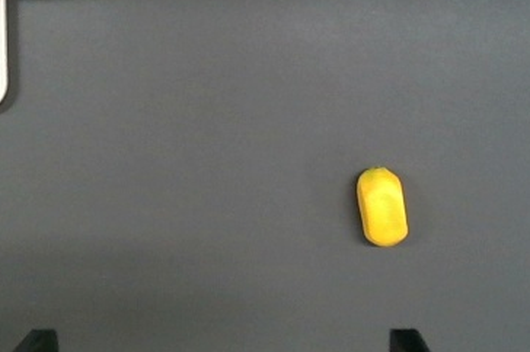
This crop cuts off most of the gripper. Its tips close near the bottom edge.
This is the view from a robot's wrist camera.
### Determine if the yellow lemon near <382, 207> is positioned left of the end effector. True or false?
false

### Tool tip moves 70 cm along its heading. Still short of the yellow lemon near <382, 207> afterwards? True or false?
false

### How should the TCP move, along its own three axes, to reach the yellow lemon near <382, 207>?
13.5 cm right, 5.7 cm down and 39.6 cm forward

